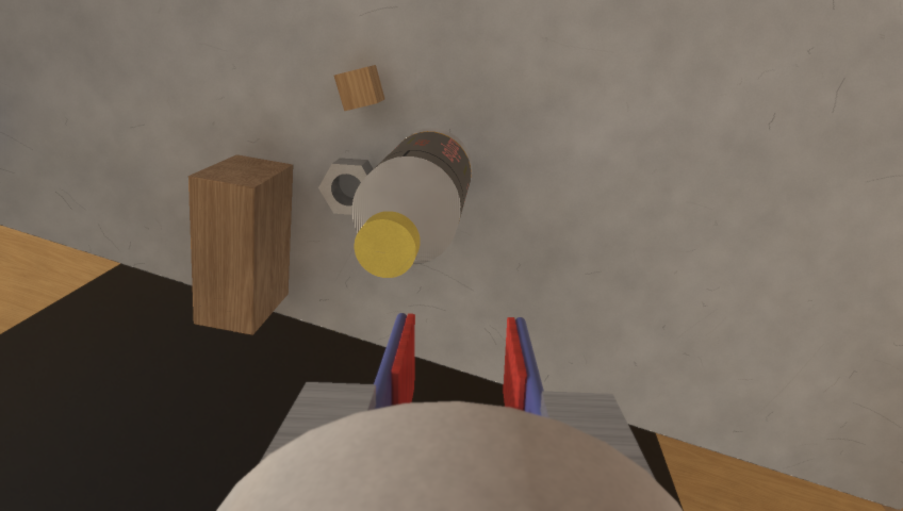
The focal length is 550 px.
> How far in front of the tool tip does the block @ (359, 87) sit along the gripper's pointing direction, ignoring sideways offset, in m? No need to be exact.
Roughly 0.25 m ahead of the tips.
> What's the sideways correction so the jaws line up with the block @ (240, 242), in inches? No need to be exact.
Estimate: 6 in left.
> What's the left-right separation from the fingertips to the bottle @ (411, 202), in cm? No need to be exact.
Should be 3 cm left.
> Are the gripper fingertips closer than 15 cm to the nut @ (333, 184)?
No
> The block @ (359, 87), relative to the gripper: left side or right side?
That's left.
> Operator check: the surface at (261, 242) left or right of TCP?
Pretty sure it's left.
